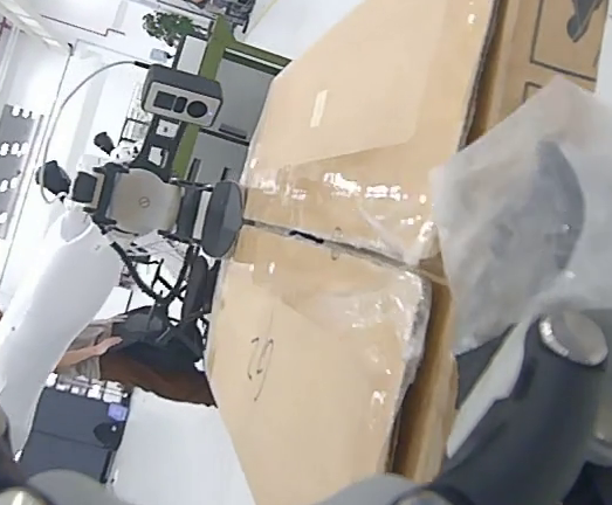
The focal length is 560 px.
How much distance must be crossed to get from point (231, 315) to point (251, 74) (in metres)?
1.630

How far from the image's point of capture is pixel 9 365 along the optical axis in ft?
1.877

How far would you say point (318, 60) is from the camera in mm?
311

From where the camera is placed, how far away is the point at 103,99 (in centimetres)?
613.5

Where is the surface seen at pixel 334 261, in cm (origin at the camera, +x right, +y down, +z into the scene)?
(0.8, 0.3, 22.5)

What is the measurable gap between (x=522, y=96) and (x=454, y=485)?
0.109 metres

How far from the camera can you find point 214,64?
178.0cm

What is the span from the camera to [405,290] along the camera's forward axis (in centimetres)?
16.3

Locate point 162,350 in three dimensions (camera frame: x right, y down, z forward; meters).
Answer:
(-0.811, 0.529, 3.089)

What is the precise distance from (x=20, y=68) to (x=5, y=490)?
7.349m

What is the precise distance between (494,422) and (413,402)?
0.084 m

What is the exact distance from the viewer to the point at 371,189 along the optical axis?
0.662ft

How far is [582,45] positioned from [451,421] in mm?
105

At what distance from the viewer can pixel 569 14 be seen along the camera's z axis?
0.148 m

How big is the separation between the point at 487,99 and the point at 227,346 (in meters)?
0.281

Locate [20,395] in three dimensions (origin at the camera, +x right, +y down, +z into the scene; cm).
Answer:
(-30.1, 15.1, 57.9)

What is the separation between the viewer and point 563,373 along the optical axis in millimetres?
75

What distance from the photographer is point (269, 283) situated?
317 mm
